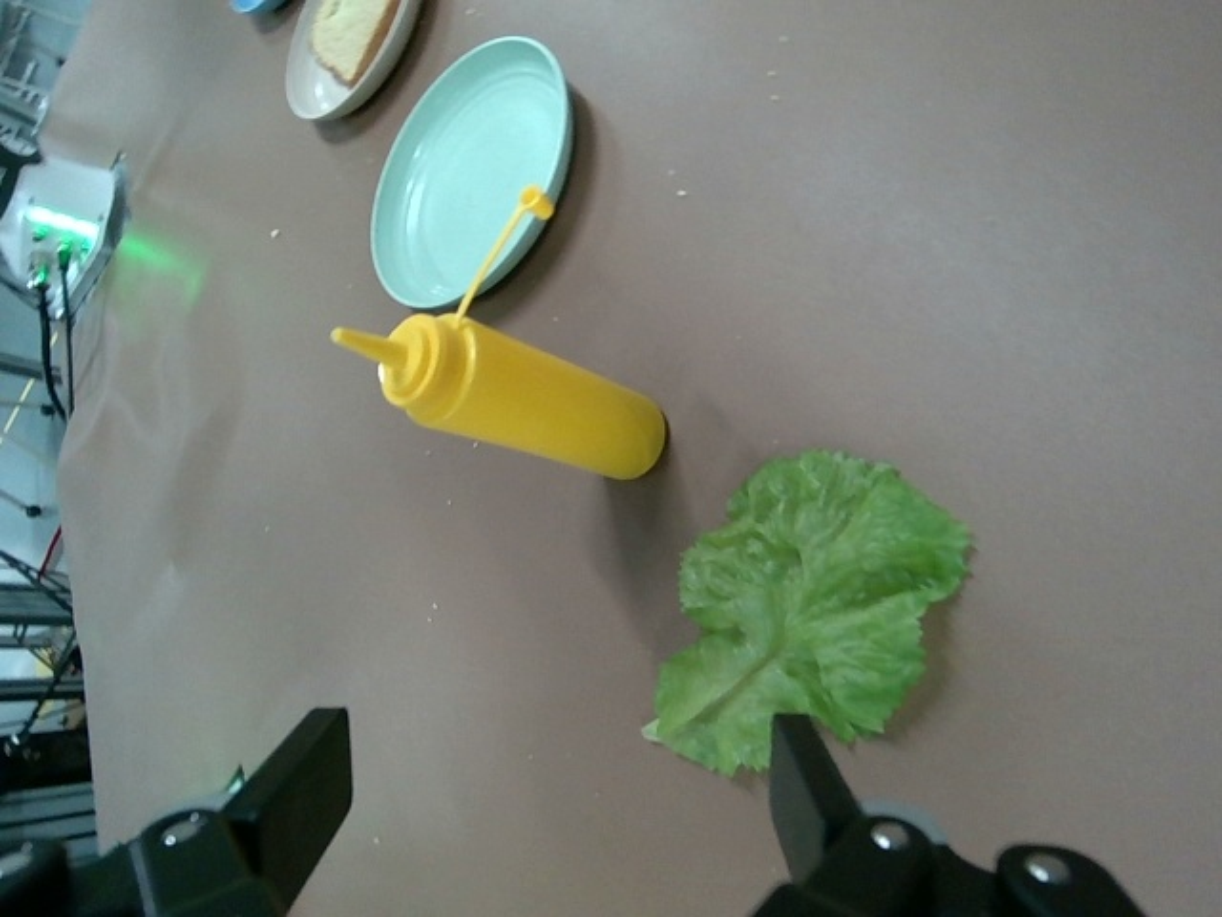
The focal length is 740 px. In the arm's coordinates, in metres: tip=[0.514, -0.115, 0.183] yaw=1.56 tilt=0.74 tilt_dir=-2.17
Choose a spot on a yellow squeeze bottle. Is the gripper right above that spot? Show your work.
Yellow squeeze bottle: at (464, 381)
Where the gripper would land: (843, 695)
Error right in the image ≈ -0.093 m
Error up in the image ≈ 0.121 m
Image right, in the arm's axes = (cos(yaw), sin(yaw)) = (cos(1.56), sin(1.56)) = (0.011, 1.000)
Image up, in the arm's axes = (-sin(yaw), cos(yaw)) = (-1.000, 0.011)
Move = error right · image right + error up · image up = -0.093 · (0.011, 1.000) + 0.121 · (-1.000, 0.011) = (-0.122, -0.092) m
Target = tip + move = (0.514, -0.115) + (-0.122, -0.092) = (0.392, -0.207) m
Length of the move = √((-0.122)² + (-0.092)²) = 0.153 m
Lined up (within 0.02 m)? 0.153 ≥ 0.02, so no
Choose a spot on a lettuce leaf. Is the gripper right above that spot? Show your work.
Lettuce leaf: at (808, 593)
Where the gripper would land: (843, 695)
Error right in the image ≈ -0.011 m
Error up in the image ≈ 0.042 m
Image right, in the arm's axes = (cos(yaw), sin(yaw)) = (cos(1.56), sin(1.56)) = (0.011, 1.000)
Image up, in the arm's axes = (-sin(yaw), cos(yaw)) = (-1.000, 0.011)
Move = error right · image right + error up · image up = -0.011 · (0.011, 1.000) + 0.042 · (-1.000, 0.011) = (-0.042, -0.011) m
Target = tip + move = (0.514, -0.115) + (-0.042, -0.011) = (0.472, -0.126) m
Length of the move = √((-0.042)² + (-0.011)²) = 0.043 m
Lined up (within 0.02 m)? 0.043 ≥ 0.02, so no
